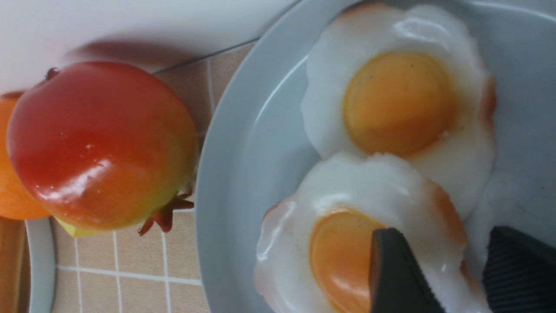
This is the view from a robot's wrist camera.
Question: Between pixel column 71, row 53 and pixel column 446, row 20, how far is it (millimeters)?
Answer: around 165 millimeters

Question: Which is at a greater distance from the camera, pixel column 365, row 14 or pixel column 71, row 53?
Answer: pixel column 71, row 53

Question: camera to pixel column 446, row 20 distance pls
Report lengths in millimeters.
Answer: around 131 millimeters

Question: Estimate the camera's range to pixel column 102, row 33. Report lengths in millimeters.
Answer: around 168 millimeters

